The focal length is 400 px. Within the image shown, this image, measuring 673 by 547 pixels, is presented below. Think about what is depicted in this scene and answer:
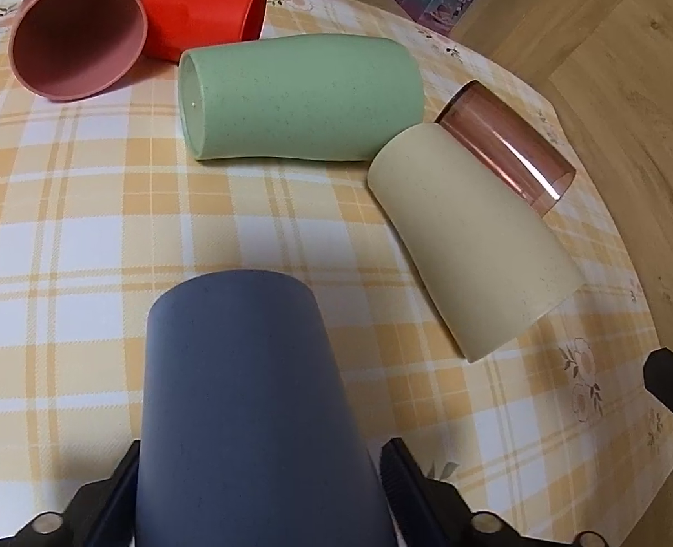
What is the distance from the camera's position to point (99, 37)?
177mm

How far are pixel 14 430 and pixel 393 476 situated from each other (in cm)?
12.4

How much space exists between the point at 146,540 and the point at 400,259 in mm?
173

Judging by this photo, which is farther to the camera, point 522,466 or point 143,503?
point 522,466

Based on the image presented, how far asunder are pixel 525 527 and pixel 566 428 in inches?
3.01

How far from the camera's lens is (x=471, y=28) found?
516 millimetres

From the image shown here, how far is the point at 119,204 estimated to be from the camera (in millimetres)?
151

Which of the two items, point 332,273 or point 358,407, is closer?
point 358,407

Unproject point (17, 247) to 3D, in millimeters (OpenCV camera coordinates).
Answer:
(-125, -16, 122)

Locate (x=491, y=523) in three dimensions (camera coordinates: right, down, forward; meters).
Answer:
(0.037, 0.052, 0.071)

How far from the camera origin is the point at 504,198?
170mm

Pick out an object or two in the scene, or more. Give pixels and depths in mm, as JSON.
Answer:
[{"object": "pink cup", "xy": [78, 33], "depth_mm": 171}, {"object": "dark blue cup", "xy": [262, 493], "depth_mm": 68}, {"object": "table", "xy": [10, 363], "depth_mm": 102}, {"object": "red cup", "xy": [204, 21], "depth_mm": 177}, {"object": "cream cup", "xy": [475, 240], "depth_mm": 161}, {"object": "green cup", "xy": [301, 98], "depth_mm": 160}]

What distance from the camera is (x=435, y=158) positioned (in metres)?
0.178

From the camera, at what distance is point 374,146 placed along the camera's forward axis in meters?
0.192

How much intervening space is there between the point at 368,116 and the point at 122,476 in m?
0.173

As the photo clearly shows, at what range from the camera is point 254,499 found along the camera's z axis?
0.067 metres

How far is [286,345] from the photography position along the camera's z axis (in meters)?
0.093

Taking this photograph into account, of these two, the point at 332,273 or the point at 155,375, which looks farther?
the point at 332,273
